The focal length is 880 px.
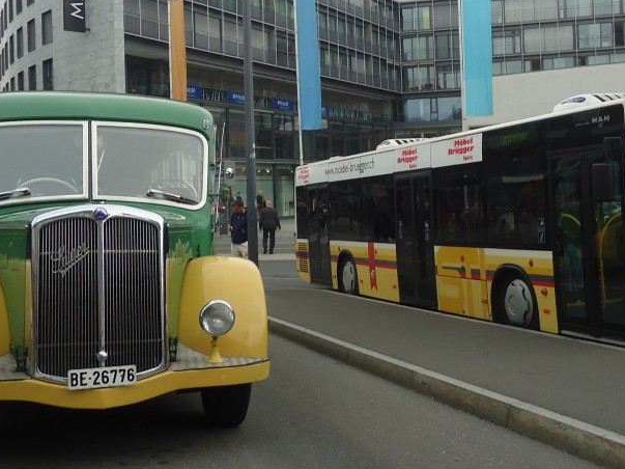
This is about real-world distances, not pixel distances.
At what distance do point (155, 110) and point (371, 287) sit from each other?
8.82 metres

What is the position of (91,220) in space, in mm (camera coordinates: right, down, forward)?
(-1432, -96, 5764)

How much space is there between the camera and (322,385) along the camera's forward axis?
8608 millimetres

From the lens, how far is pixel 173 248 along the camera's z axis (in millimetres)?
6505

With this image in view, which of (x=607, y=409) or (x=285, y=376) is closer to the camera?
(x=607, y=409)

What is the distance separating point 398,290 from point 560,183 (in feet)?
16.3

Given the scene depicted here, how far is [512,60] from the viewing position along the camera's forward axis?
6532cm

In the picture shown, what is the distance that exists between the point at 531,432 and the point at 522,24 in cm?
6255

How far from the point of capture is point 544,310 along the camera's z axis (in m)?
10.7

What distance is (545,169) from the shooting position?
1048 cm

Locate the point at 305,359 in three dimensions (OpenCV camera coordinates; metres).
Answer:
(-0.08, 1.43, 10.23)

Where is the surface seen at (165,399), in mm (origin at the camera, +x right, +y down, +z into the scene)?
(-1332, 1492, 8147)

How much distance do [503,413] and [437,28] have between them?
65.1 meters

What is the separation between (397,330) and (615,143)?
3739mm

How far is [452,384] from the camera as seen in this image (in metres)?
7.66

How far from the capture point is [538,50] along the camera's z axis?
64881mm

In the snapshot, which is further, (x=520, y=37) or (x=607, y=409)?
(x=520, y=37)

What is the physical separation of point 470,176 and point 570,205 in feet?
8.07

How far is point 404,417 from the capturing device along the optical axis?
7188 millimetres

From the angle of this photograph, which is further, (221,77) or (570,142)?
(221,77)

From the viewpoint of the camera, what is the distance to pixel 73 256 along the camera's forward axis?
572cm

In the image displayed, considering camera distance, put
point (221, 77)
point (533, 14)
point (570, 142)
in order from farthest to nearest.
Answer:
point (533, 14), point (221, 77), point (570, 142)

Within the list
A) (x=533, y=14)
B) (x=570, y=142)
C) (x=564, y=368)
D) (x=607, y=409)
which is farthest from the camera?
(x=533, y=14)
